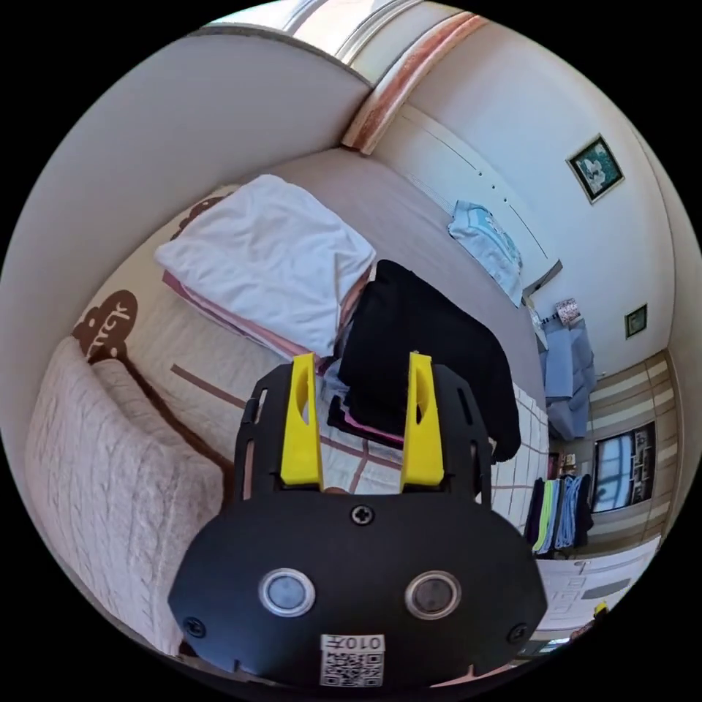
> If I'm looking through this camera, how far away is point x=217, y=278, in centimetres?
21.8
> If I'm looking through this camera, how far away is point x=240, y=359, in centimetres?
29.6
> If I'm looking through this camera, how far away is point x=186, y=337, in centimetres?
26.0
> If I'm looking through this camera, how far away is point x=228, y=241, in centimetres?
22.9
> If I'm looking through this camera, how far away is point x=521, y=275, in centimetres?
131.4
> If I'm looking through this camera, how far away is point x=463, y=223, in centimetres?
97.7
